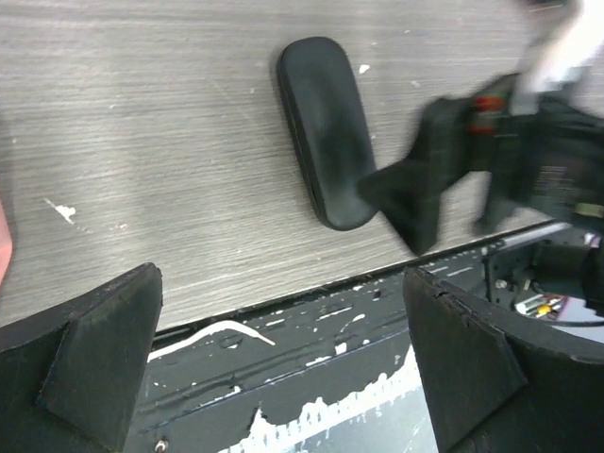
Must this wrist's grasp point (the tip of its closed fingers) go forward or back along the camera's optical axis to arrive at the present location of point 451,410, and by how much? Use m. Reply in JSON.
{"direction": "back", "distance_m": 0.041}

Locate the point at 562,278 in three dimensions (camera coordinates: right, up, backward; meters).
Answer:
(0.301, -0.061, -0.479)

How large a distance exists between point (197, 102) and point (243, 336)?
0.191m

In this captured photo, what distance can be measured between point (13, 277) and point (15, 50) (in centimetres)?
14.5

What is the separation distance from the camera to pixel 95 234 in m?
0.279

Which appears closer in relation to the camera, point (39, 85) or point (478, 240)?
point (39, 85)

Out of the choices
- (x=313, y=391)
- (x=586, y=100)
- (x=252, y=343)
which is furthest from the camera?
(x=586, y=100)

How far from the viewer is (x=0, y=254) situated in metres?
0.244

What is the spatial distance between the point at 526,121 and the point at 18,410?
0.229 metres

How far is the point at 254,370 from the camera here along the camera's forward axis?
1.131 ft

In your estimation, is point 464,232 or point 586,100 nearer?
point 464,232

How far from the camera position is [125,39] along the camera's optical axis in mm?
281

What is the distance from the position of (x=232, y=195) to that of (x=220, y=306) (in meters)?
0.090

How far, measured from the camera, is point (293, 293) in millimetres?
364

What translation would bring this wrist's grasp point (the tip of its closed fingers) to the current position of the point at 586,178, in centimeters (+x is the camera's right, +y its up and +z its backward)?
(14.4, 4.2, -4.9)

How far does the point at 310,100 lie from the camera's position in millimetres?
331

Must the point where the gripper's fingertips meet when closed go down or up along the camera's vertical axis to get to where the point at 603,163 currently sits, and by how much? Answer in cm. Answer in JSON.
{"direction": "up", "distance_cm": 4.8}

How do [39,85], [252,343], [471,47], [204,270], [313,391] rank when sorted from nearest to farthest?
[39,85] → [204,270] → [252,343] → [313,391] → [471,47]

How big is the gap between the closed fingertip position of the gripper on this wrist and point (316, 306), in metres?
0.230

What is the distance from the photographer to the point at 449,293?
0.115m

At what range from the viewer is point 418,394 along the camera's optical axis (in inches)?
17.26

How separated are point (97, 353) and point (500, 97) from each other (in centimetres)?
20.2

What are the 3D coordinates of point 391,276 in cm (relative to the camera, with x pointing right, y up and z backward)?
(8.9, -5.1, -41.3)

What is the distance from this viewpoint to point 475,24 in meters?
0.448

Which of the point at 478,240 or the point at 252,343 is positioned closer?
the point at 252,343

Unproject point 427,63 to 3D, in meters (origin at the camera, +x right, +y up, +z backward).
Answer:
(0.127, 0.165, -0.418)

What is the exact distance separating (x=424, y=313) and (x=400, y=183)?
138 millimetres
